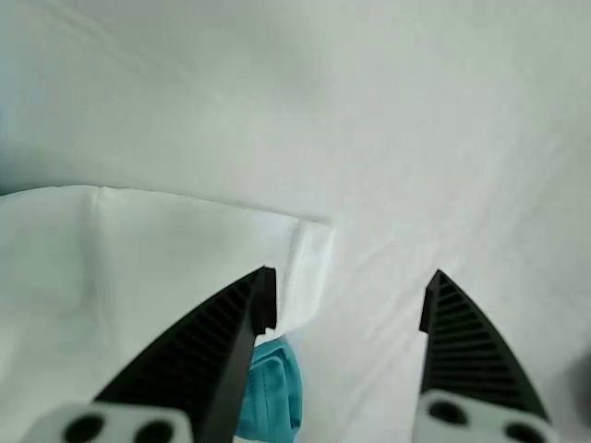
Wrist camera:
The image puts the spot at (329,422) at a depth of 0.227 m.
The z-distance from the camera to the spot at (328,430) is 0.228 m.
Measured from the camera, the spot at (193,215) is 0.191 m away.
The z-distance from the camera to the spot at (167,413) is 0.074 m.
The spot at (270,46) appears at a camera distance of 0.173 m.
